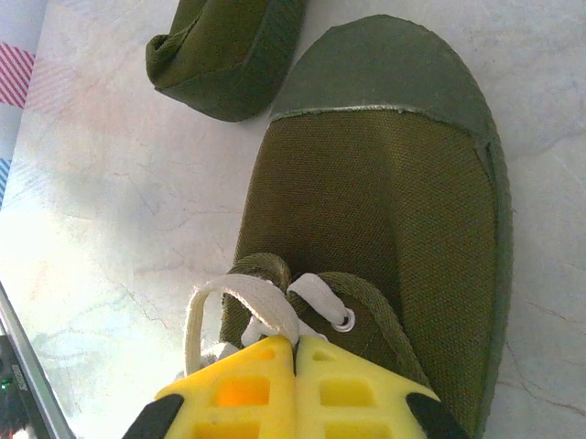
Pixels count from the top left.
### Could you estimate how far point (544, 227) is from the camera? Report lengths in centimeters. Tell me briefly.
Looking through the camera, point (544, 227) is about 11.9 centimeters away.

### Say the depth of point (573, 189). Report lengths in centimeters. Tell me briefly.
Measured from the camera, point (573, 189) is 11.5 centimeters away.

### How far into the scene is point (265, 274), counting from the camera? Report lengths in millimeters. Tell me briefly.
The camera is separated from point (265, 274) by 131 millimeters.

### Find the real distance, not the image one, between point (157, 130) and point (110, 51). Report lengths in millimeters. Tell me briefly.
The actual distance between point (157, 130) and point (110, 51) is close to 143 millimeters.

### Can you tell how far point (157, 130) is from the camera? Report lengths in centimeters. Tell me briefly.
From the viewpoint of this photo, point (157, 130) is 28.2 centimeters away.

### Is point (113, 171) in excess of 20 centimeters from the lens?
yes

